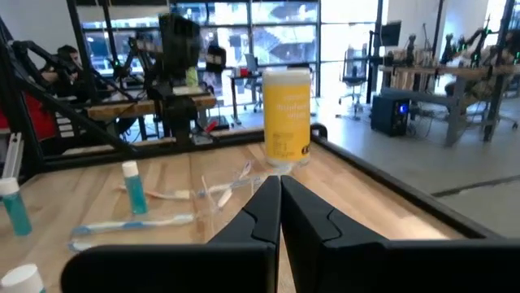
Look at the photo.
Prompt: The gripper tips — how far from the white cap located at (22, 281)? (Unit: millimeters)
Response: Around 241 mm to the white cap located at (22, 281).

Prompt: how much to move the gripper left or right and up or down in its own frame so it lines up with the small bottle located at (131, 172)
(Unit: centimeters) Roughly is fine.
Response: In the gripper's frame, pointing the fingers straight at the small bottle located at (131, 172) calls for a shift of 22 cm left and 14 cm down.

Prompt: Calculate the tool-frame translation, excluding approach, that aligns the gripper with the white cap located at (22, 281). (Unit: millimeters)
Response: The alignment correction needed for the white cap located at (22, 281) in gripper coordinates is 199 mm left and 120 mm down.

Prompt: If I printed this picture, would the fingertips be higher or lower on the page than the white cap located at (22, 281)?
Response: In the picture, the fingertips appear higher than the white cap located at (22, 281).

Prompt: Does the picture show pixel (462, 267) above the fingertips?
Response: No.

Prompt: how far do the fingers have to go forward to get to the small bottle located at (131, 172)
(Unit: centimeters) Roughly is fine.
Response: 29 cm along the approach axis.

